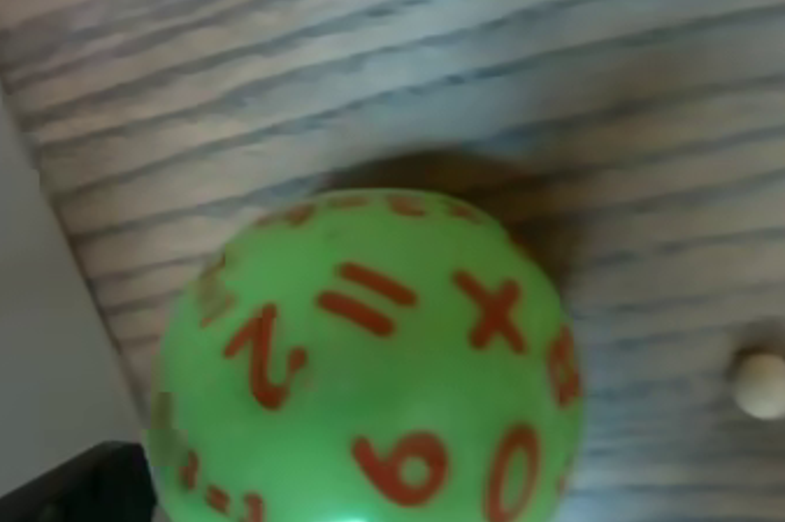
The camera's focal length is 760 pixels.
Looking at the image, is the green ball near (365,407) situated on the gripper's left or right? Pretty sure it's left.
